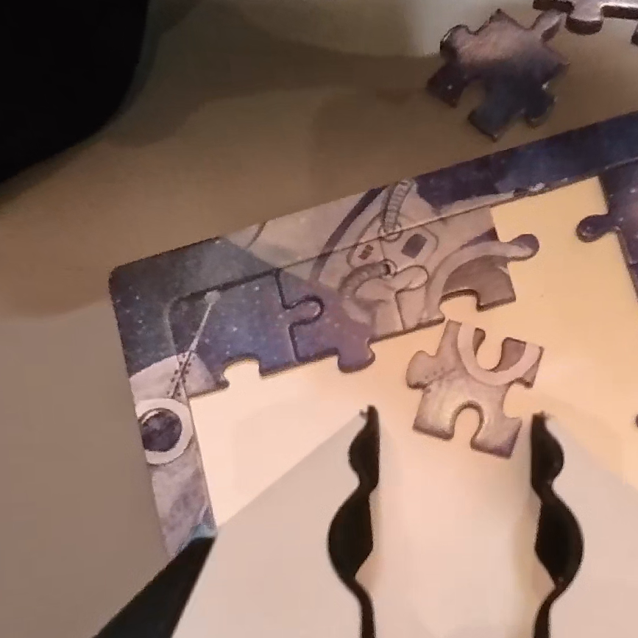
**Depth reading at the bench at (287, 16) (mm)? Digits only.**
210

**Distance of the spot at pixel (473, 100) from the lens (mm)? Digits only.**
184

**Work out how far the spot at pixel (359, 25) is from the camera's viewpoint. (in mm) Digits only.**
203

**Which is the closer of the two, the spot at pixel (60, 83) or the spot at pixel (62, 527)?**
spot at pixel (62, 527)

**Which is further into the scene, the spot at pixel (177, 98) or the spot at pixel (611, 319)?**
spot at pixel (177, 98)

